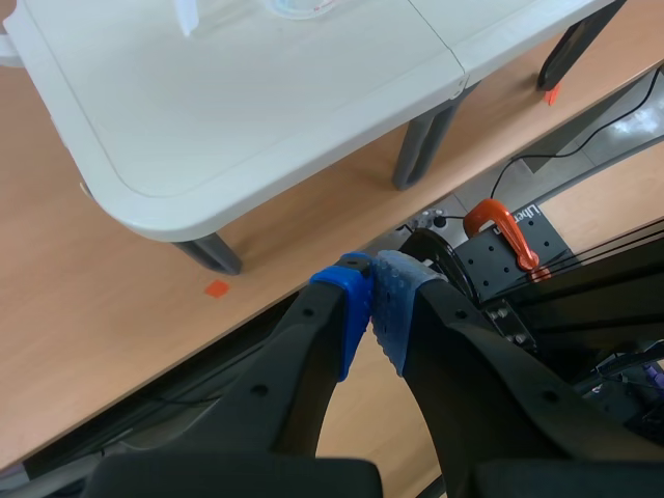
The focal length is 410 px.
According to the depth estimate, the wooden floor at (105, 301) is four hundred seventy-six millimetres from the camera.
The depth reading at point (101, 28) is three hundred millimetres.
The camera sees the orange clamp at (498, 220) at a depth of four hundred seventy-four millimetres.
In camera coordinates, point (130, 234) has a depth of four hundred ninety-four millimetres.
